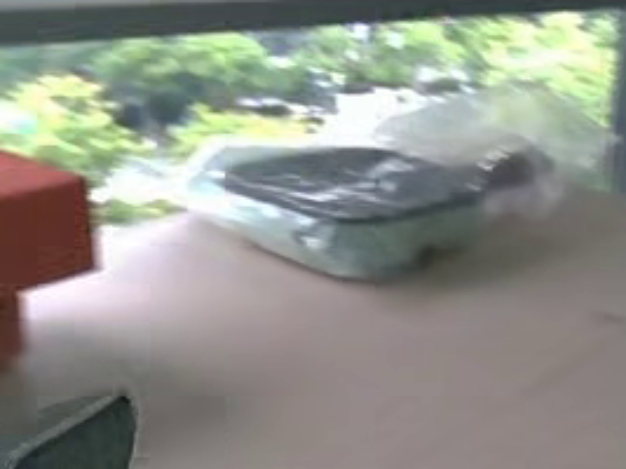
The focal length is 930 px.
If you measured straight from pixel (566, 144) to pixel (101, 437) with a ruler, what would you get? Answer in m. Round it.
Approximately 0.77 meters.
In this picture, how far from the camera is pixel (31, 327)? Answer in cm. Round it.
Approximately 57 centimeters.
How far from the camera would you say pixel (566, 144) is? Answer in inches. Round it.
Approximately 32 inches.
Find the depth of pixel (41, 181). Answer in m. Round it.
Approximately 0.49 meters.
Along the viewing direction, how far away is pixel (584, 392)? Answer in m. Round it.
Approximately 0.48 meters.
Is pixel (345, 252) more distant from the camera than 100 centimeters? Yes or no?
No.
